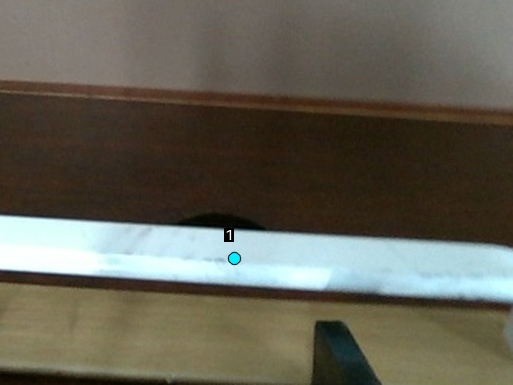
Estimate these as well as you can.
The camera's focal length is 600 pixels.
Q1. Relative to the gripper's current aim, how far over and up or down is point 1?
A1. Right: 25 mm and up: 32 mm.

